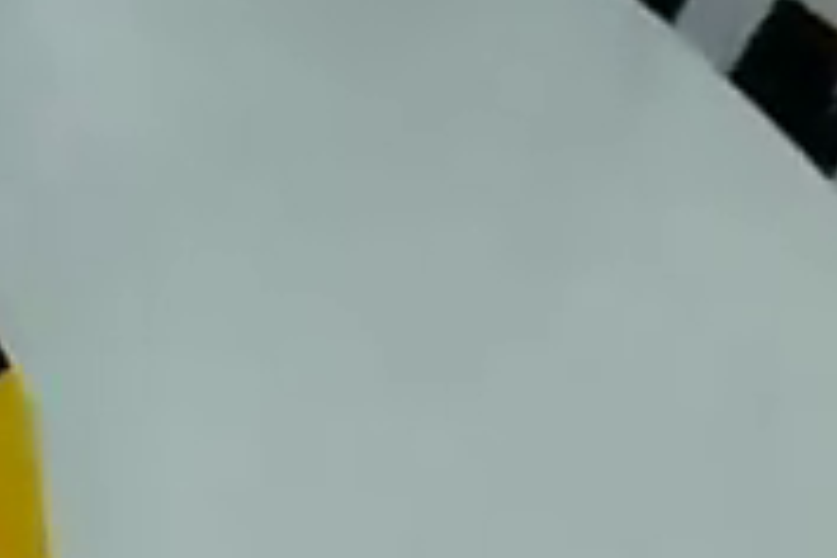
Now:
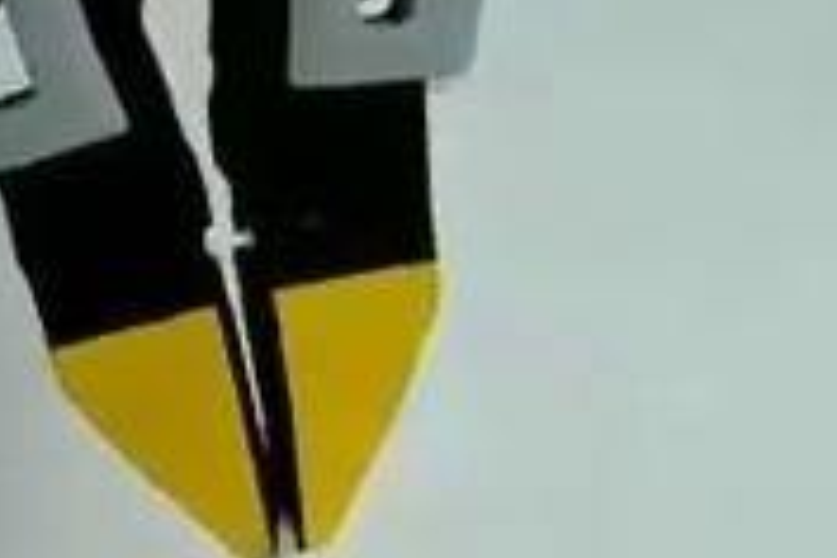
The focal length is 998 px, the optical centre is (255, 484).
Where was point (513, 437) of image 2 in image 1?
[231, 550]
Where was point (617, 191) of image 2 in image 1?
[311, 284]
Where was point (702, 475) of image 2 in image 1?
[439, 531]
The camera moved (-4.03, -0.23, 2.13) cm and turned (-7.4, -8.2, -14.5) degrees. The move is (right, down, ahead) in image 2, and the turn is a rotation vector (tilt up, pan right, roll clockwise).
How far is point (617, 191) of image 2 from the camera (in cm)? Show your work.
In image 1: (311, 284)
Lens distortion: too large to triangulate
Depth by eye ~ 39.2 cm
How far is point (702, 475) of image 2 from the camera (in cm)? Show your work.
In image 1: (439, 531)
Lens distortion: too large to triangulate
Depth by eye ~ 32.6 cm
